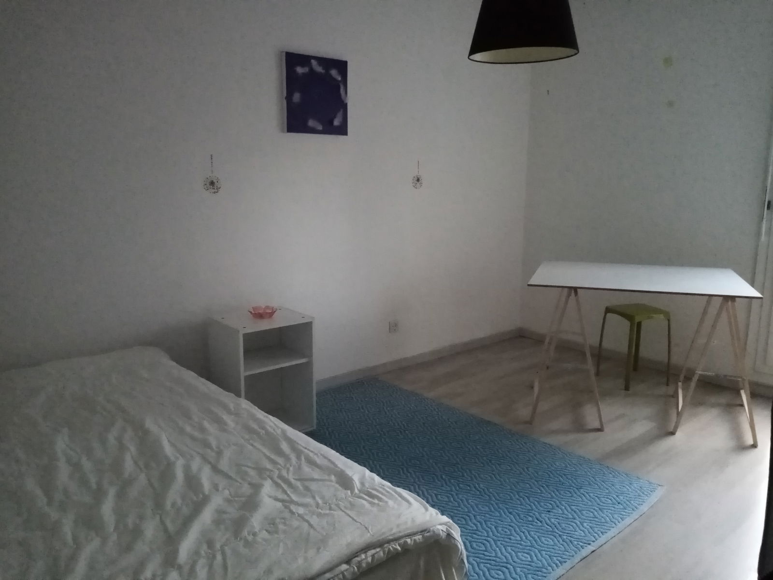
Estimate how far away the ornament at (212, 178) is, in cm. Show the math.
Endpoints: (212, 154), (212, 194)
Actual span ≈ 19.6 cm
Span in pixels = 194 − 154 = 40 px
Focal length ≈ 580 px
Depth = focal length × actual span ÷ span in pixels = 580 × 19.6 ÷ 40 = 284.2 cm
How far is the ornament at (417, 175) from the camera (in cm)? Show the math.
Endpoints: (418, 160), (417, 189)
Actual span ≈ 18.9 cm
Span in pixels = √((418 − 417)² + (189 − 160)²) = 29 px
Depth = focal length × actual span ÷ span in pixels = 580 × 18.9 ÷ 29 = 378.0 cm
